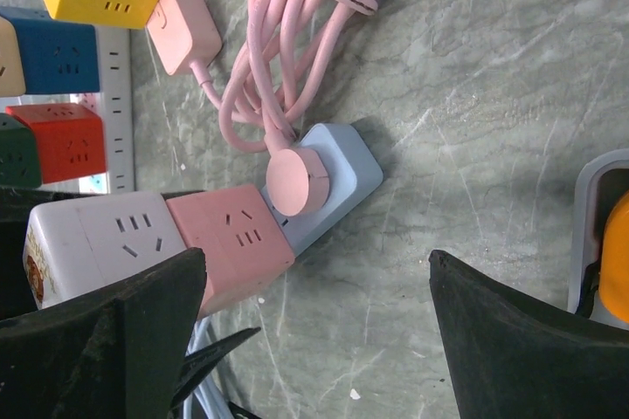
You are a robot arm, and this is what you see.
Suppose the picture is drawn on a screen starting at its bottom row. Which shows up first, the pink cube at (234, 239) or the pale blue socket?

The pink cube.

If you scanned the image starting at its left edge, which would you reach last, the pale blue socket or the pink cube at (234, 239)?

The pale blue socket.

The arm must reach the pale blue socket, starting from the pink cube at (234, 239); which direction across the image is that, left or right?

Right.

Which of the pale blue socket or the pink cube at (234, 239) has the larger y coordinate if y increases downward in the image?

The pink cube.

